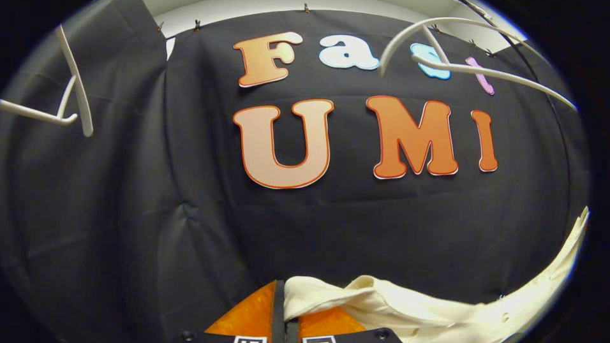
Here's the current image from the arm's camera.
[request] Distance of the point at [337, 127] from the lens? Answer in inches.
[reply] 23.1in
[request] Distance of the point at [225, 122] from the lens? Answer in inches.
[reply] 23.3in
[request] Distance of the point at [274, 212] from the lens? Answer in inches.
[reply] 23.9in
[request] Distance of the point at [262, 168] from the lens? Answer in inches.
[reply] 23.2in
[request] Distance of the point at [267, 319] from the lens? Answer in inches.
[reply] 3.0in
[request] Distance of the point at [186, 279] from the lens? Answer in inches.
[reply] 19.6in
